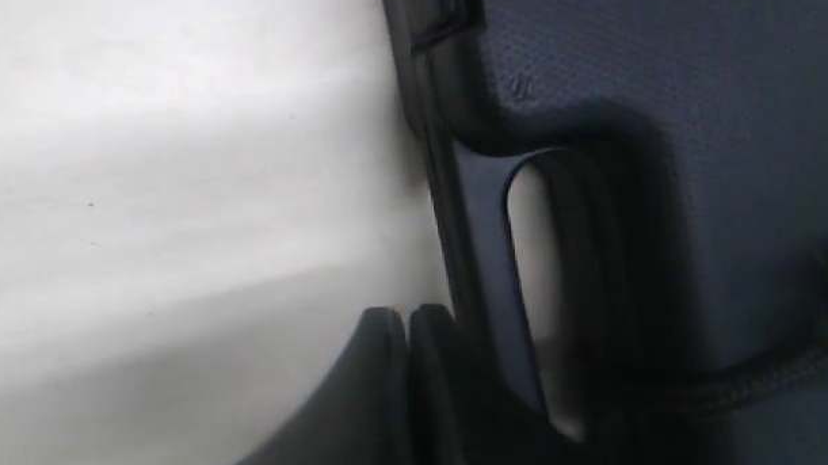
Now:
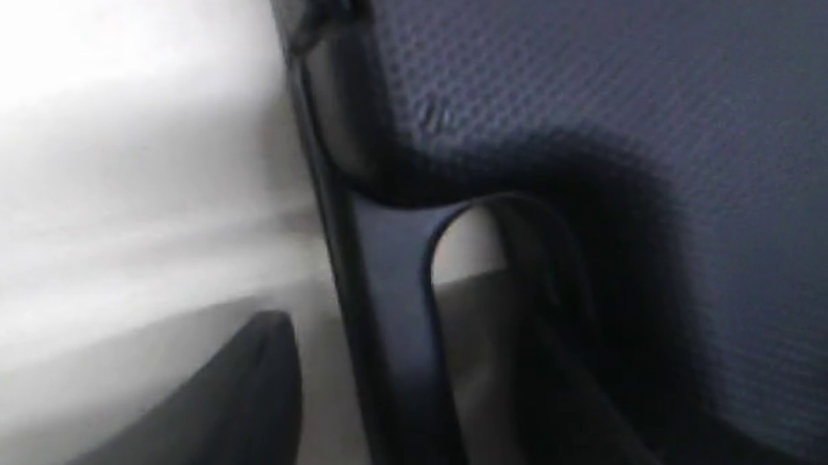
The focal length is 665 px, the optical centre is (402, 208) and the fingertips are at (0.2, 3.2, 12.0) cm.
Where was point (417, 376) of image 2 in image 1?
[500, 279]
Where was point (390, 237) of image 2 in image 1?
[482, 177]
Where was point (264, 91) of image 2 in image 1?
[382, 85]
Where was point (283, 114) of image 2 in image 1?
[394, 102]
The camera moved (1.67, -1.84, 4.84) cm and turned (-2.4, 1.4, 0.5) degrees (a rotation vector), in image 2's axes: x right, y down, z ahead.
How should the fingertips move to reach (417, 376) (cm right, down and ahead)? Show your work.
In image 1: (500, 279)
Lens distortion: small
With the camera's turn undone = (500, 279) rotated by (2.4, -1.4, -0.5) degrees = (484, 250)
Shift in y = 250 - 376 = -126 px
Pixels from centre = 250 - 208 = 42 px
Depth = (focal length * move down - pixels from centre * move ahead) / shift = (665 * (-1.84) - 42 * 4.84) / (-126) = (-1223.6 - 203.28) / (-126) = -1426.88 / (-126) = 11.3 cm
Right of the camera = (x - centre x) * depth / focal length = (417 - 402) * 11.3 / 665 = 0.3 cm
Down from the camera = (y - centre y) * depth / focal length = (376 - 208) * 11.3 / 665 = 2.9 cm
From the fingertips = (right, down, depth) - fingertips = (0.3, 2.9, 11.3) - (0.2, 3.2, 12.0) = (0.1, -0.3, -0.7) cm
Between the fingers? yes
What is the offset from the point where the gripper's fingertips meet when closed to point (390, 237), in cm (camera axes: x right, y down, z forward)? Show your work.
In image 1: (482, 177)
Lens distortion: small
With the camera's turn undone = (482, 177) rotated by (2.4, -1.4, -0.5) degrees = (465, 149)
Shift in y = 149 - 237 = -88 px
Pixels from centre = 149 - 208 = -59 px
Depth = (focal length * move down - pixels from centre * move ahead) / shift = (665 * (-1.84) - (-59) * 4.84) / (-88) = (-1223.6 - (-285.56)) / (-88) = -938.04 / (-88) = 10.7 cm
Right of the camera = (x - centre x) * depth / focal length = (390 - 402) * 10.7 / 665 = -0.2 cm
Down from the camera = (y - centre y) * depth / focal length = (237 - 208) * 10.7 / 665 = 0.5 cm
From the fingertips = (right, down, depth) - fingertips = (-0.2, 0.5, 10.7) - (0.2, 3.2, 12.0) = (-0.4, -2.7, -1.3) cm
Between the fingers? no
